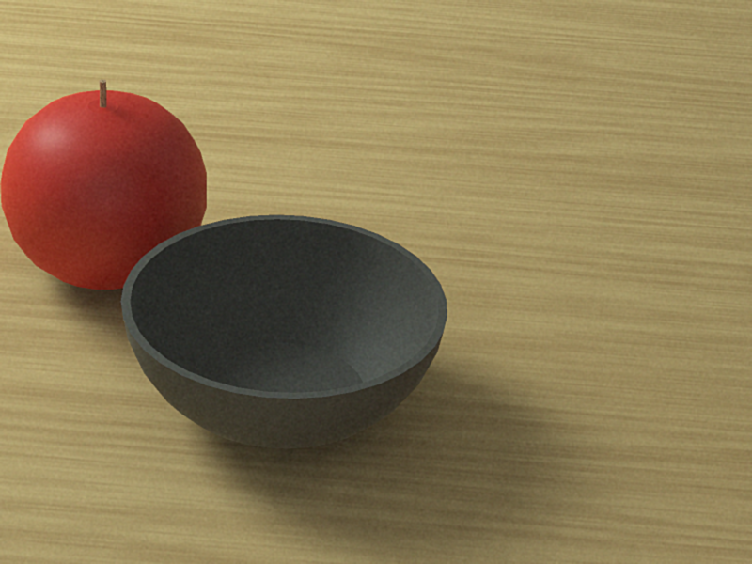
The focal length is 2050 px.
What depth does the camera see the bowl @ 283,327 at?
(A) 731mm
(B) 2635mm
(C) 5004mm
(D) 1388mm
(A)
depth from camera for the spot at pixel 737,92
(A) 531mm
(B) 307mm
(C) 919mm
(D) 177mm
(C)
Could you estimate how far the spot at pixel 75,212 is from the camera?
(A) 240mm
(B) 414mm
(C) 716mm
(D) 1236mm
(C)
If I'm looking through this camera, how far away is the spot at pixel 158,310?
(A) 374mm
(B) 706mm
(B)
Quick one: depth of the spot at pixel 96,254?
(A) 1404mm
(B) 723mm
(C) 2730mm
(B)
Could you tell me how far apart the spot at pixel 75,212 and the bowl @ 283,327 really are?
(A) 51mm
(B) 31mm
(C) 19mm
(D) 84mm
(D)
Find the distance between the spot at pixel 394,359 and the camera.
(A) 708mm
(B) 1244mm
(A)
